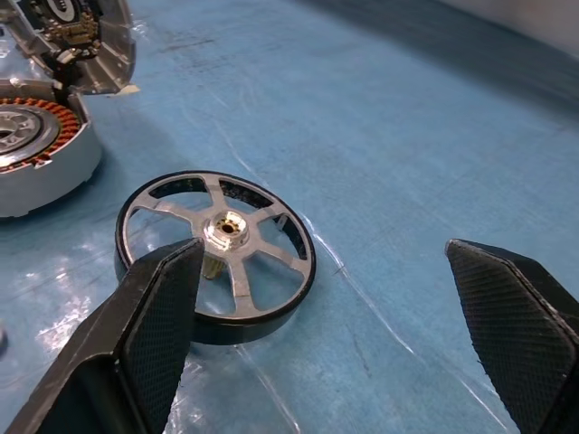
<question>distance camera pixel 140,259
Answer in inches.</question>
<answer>3.2 inches.</answer>
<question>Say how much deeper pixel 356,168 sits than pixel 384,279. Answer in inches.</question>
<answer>2.2 inches.</answer>
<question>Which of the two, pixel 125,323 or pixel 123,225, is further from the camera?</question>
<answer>Pixel 123,225.</answer>
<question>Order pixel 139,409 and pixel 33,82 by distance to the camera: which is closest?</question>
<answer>Pixel 139,409.</answer>
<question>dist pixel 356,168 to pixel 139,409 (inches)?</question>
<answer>7.4 inches.</answer>
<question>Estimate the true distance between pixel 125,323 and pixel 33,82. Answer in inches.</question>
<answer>8.0 inches.</answer>
